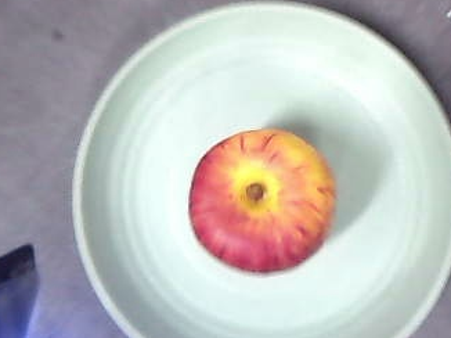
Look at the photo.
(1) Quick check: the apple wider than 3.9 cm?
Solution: yes
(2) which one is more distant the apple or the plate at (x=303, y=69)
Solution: the plate
